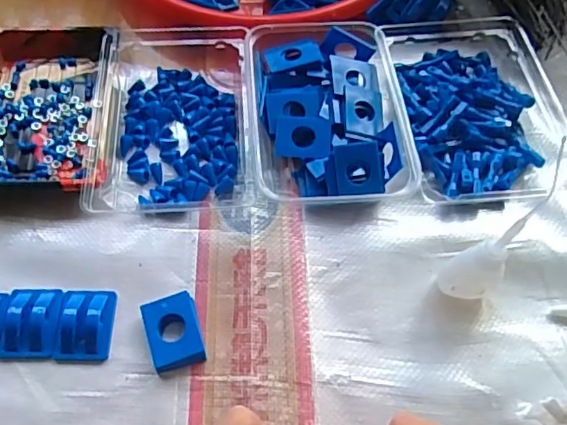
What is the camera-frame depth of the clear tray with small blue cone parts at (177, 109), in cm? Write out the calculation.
Opposite edges: (170, 28), (169, 212)
Actual span across the view ~ 14.4 cm
Span in pixels = sqrt((170 - 169)**2 + (212 - 28)**2) = 184 px
Focal length ~ 560 px
Distance from the camera = focal length * actual span / span in pixels = 560 * 14.4 / 184 = 43.8 cm
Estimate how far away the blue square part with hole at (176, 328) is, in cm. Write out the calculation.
Opposite edges: (165, 297), (181, 368)
Actual span across the view ~ 4.6 cm
Span in pixels = sqrt((181 - 165)**2 + (368 - 297)**2) = 73 px
Distance from the camera = focal length * actual span / span in pixels = 560 * 4.6 / 73 = 35.3 cm
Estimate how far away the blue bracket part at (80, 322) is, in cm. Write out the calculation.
Opposite edges: (84, 291), (84, 362)
Actual span across the view ~ 4.5 cm
Span in pixels = 362 - 291 = 71 px
Distance from the camera = focal length * actual span / span in pixels = 560 * 4.5 / 71 = 35.5 cm
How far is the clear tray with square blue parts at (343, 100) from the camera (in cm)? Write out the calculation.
Opposite edges: (332, 23), (333, 201)
Actual span across the view ~ 13.7 cm
Span in pixels = sqrt((333 - 332)**2 + (201 - 23)**2) = 178 px
Distance from the camera = focal length * actual span / span in pixels = 560 * 13.7 / 178 = 43.1 cm
